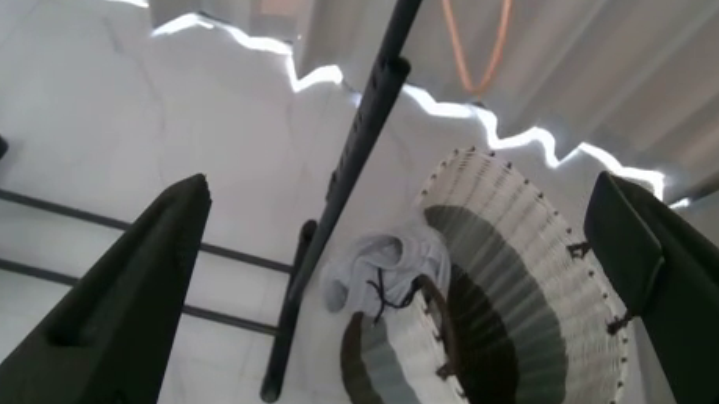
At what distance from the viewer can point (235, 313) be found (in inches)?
42.19

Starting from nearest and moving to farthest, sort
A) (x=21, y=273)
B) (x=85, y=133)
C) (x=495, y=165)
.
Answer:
(x=495, y=165), (x=21, y=273), (x=85, y=133)

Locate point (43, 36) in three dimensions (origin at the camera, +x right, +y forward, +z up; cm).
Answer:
(-79.9, 128.3, 41.7)

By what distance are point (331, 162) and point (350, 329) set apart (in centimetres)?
45.2

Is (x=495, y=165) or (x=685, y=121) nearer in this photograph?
(x=495, y=165)

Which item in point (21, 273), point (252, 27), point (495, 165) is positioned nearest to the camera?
point (495, 165)

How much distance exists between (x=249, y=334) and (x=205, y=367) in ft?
0.35

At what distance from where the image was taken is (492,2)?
1162 millimetres

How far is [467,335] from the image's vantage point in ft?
3.52

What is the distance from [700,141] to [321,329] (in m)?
1.12

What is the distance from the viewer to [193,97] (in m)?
1.31

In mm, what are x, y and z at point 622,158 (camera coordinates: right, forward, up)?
(771, 1490, 126)

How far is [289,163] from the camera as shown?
50.52 inches

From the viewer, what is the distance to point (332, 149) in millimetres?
1336

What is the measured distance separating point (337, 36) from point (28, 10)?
79.9 cm

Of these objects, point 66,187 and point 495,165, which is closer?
point 495,165

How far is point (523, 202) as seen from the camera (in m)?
0.88

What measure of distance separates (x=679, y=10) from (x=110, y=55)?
4.384ft

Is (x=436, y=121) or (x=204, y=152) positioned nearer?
(x=204, y=152)

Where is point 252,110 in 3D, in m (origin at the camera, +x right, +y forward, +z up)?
(-0.278, 1.334, 0.239)

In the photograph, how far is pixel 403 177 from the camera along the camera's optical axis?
1347 millimetres

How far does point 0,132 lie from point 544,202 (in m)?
1.16

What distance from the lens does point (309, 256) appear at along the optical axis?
34.30 inches
